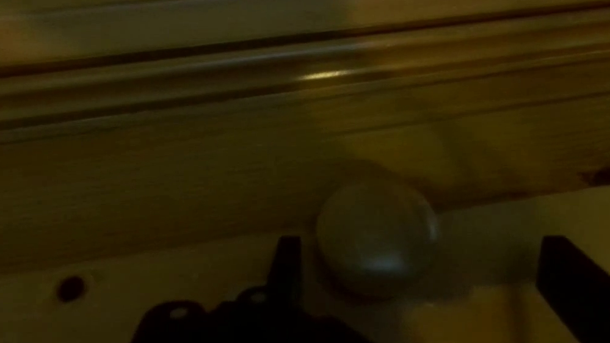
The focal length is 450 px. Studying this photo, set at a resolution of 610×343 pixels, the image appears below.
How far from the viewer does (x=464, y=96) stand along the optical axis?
0.685 feet

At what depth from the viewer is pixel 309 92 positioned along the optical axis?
0.212 meters

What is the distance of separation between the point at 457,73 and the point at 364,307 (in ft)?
0.406

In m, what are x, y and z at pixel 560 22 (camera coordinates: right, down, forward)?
(0.129, -0.076, 0.222)

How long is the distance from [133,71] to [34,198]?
0.066 metres

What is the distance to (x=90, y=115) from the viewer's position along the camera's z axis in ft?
0.682

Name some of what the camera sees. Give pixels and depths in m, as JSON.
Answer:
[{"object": "round knob", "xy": [376, 238], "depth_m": 0.156}]

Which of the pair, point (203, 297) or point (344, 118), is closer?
point (203, 297)

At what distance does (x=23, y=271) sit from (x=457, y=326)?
162mm

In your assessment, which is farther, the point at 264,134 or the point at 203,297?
the point at 264,134

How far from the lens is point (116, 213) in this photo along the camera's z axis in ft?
0.610

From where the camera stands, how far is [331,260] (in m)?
0.158

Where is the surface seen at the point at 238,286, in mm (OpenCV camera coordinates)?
(-24, 42, 164)

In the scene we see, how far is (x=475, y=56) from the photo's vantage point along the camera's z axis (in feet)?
0.711

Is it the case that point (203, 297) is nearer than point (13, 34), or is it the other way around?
point (203, 297)

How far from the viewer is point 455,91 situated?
21.0 centimetres

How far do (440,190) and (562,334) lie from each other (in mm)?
70

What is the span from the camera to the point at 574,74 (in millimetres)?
214
